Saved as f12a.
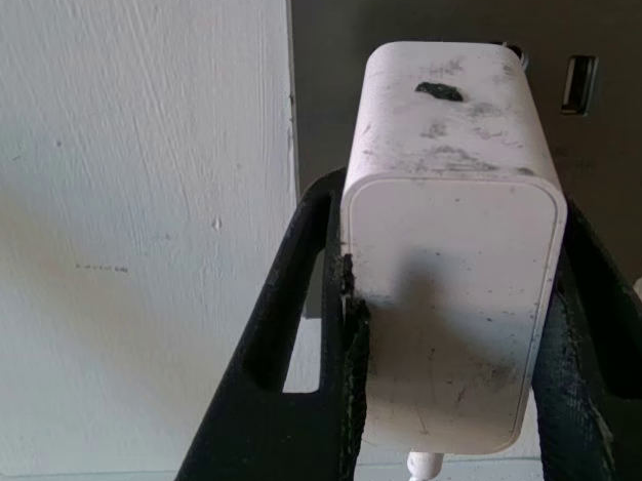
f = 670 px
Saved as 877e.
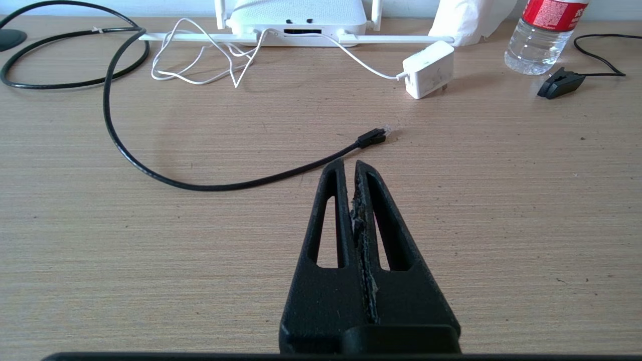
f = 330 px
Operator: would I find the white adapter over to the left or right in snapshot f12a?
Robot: Right
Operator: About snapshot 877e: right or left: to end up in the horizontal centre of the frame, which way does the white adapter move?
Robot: Left
